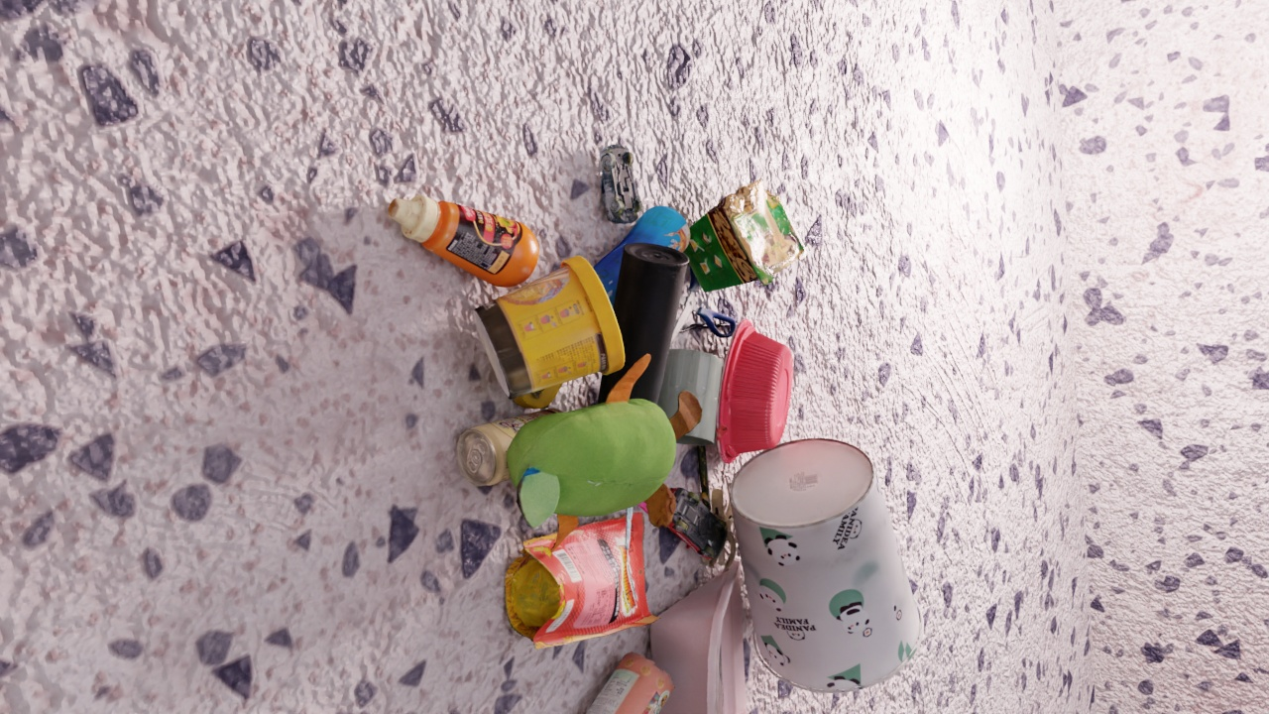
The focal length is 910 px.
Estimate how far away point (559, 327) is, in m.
0.816
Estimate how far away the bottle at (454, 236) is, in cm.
84.7
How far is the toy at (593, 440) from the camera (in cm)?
89.1
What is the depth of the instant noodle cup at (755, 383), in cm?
118.1
